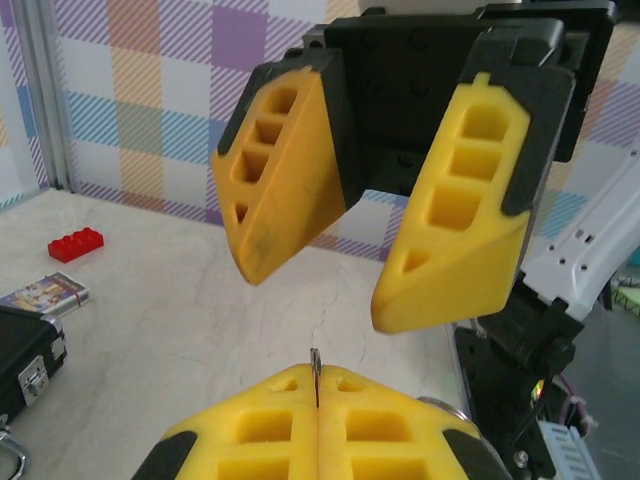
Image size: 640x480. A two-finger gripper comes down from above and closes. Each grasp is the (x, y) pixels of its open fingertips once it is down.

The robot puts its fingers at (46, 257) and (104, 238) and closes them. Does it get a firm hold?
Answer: Yes

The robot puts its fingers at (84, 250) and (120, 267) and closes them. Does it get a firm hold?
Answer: No

